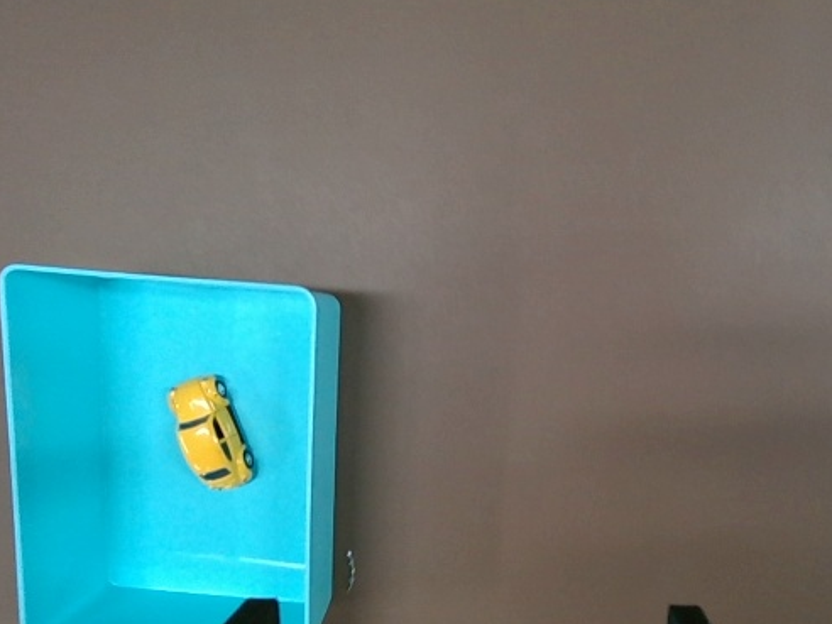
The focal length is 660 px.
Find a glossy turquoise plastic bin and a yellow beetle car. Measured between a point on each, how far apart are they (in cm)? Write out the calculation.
Glossy turquoise plastic bin: at (141, 557), depth ≈ 63.2 cm
Yellow beetle car: at (215, 450), depth ≈ 58.5 cm
Offset in the image plane ≈ 14.4 cm
Depth offset = 63.2 - 58.5 = 4.7 cm
Straight-line distance = sqrt(offset in the image plane^2 + depth offset^2) = sqrt(14.4^2 + 4.7^2) = 15.1 cm
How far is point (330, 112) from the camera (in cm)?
56.2
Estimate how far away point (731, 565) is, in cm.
63.1
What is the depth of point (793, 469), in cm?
61.5
